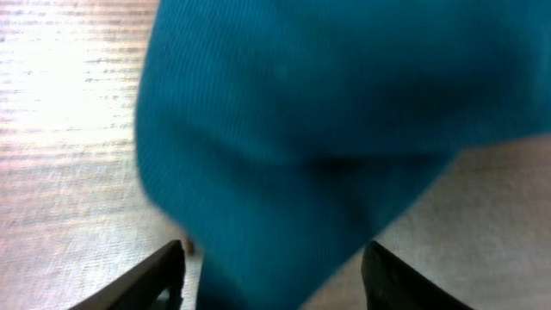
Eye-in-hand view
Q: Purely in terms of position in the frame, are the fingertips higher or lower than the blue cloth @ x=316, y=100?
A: Lower.
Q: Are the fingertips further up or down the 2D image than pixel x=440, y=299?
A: Up.
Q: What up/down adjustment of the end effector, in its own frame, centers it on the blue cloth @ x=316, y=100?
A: 4.7 cm up.
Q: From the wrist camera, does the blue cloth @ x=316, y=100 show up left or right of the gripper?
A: Right.
